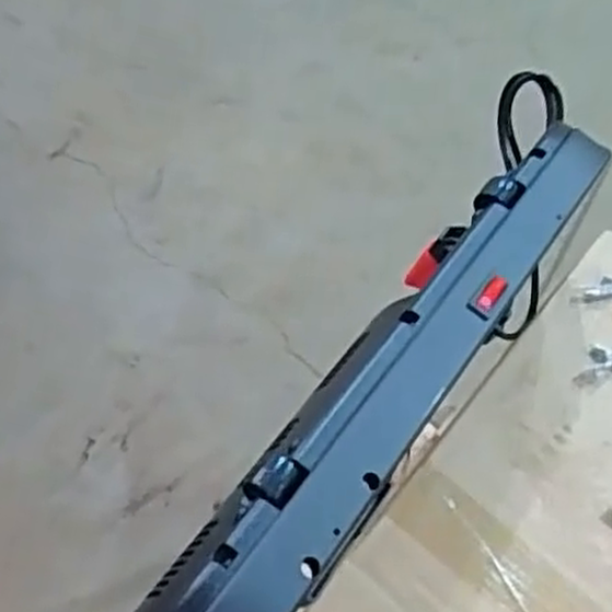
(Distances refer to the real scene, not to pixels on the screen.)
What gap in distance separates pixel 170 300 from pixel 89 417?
290 millimetres

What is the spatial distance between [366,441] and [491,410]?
19.7 cm

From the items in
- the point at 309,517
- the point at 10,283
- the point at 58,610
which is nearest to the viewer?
the point at 309,517

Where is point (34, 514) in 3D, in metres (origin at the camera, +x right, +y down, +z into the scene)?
(-0.468, 0.359, 1.447)

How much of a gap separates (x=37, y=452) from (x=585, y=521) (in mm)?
1156

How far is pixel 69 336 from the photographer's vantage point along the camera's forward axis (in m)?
1.632

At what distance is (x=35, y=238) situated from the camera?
1.779 m

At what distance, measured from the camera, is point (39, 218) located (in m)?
1.816

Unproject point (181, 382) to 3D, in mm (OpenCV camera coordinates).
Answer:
(-236, 144, 1605)

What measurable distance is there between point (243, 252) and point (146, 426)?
1.590 feet

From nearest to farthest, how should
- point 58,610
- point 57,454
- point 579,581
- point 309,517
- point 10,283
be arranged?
point 309,517 < point 579,581 < point 58,610 < point 57,454 < point 10,283

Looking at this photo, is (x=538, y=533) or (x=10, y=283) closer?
(x=538, y=533)

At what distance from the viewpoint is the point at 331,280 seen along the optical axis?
1848 millimetres

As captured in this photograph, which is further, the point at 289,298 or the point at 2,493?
the point at 289,298

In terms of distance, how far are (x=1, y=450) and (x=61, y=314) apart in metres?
0.291

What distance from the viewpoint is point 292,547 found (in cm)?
37.8

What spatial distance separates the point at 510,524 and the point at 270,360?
42.93 inches

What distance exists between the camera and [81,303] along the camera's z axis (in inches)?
65.77

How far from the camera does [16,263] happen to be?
1.726 metres

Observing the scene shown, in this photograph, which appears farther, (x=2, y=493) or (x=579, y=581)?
(x=2, y=493)

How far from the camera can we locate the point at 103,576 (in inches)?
55.07

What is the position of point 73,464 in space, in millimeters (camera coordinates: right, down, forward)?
(-413, 282, 1497)

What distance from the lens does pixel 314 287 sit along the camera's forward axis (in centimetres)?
182.7
